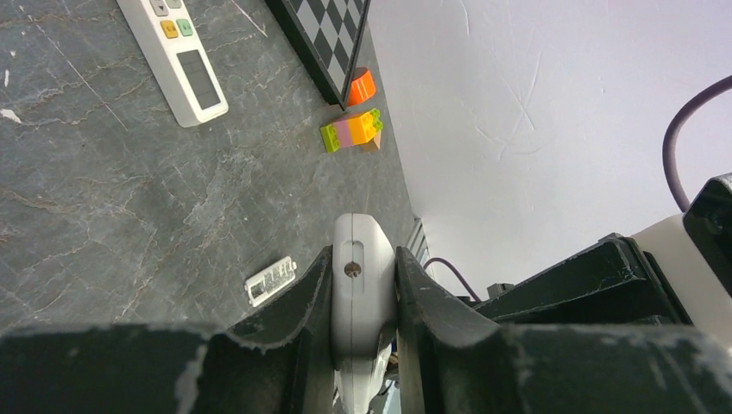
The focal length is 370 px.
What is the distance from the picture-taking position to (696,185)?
64.8cm

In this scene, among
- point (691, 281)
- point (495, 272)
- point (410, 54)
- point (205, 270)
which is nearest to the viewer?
point (691, 281)

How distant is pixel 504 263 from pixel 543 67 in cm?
39.9

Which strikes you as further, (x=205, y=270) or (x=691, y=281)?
(x=205, y=270)

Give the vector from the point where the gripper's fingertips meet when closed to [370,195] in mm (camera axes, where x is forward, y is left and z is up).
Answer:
(424, 0, 38)

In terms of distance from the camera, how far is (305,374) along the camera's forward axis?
0.061m

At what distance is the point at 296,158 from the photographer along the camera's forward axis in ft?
1.279

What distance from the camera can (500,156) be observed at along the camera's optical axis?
720 mm

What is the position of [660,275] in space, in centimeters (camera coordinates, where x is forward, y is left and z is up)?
(16.7, -13.1, -3.1)

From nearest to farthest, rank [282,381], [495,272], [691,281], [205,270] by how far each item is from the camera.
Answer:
[282,381] → [691,281] → [205,270] → [495,272]

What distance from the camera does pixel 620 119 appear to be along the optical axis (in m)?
0.638

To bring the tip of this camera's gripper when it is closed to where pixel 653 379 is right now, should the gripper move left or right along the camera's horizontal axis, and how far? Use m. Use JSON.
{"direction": "right", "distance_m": 0.026}

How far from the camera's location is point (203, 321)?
0.844 feet

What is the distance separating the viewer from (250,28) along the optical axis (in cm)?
34.2

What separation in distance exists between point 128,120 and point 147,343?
0.237 metres

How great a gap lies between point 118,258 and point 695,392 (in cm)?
24.5

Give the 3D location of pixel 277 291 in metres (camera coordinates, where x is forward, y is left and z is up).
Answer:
(0.331, 0.084, -0.074)

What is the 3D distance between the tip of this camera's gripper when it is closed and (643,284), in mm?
122

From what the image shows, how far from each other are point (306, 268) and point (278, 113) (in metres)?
0.158

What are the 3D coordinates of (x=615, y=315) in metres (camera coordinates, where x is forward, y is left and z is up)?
(0.169, -0.111, -0.049)

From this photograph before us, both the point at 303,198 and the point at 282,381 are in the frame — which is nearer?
the point at 282,381

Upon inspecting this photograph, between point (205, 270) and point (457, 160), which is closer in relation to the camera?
point (205, 270)

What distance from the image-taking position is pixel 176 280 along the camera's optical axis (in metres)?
0.241

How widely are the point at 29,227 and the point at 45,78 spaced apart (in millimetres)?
75

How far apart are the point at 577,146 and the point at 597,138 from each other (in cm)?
3.3

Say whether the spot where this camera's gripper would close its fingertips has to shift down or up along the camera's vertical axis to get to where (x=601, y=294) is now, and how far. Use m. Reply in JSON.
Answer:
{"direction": "down", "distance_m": 0.020}

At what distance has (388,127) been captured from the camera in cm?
69.5
